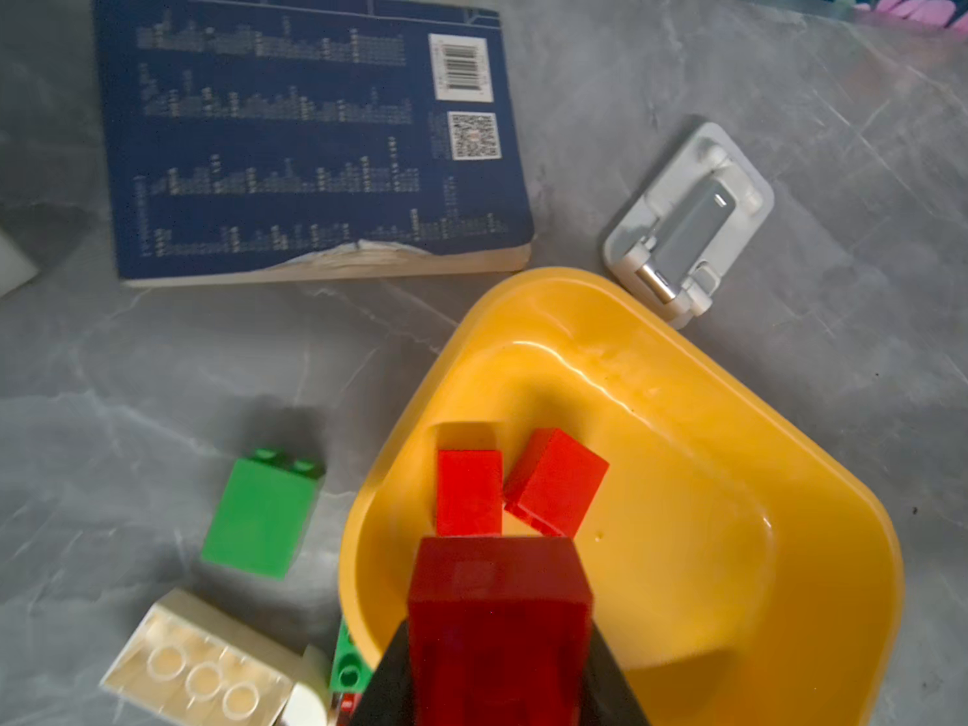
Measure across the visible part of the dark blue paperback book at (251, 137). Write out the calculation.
Physical span ≈ 18.2 cm
Opposite edges: (106, 143), (514, 128)
Apparent span = √((514 - 106)² + (143 - 128)²) = 408 px
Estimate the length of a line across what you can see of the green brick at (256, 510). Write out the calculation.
Physical span ≈ 3.3 cm
Opposite edges: (222, 498), (304, 528)
Apparent span = √((304 - 222)² + (528 - 498)²) = 87 px
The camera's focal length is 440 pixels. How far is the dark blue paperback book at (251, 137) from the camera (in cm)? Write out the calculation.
Distance = focal length × physical span / apparent span = 440 × 18.2 / 408 = 19.6 cm
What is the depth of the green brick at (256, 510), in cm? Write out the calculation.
Distance = focal length × physical span / apparent span = 440 × 3.3 / 87 = 16.7 cm
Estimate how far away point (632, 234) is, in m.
0.245
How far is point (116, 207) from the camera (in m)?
0.185
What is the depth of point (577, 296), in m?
0.186
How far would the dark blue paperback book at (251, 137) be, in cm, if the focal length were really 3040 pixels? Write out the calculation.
Distance = focal length × physical span / apparent span = 3040 × 18.2 / 408 = 135.6 cm
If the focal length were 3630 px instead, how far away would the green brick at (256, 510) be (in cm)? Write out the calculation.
Distance = focal length × physical span / apparent span = 3630 × 3.3 / 87 = 137.7 cm
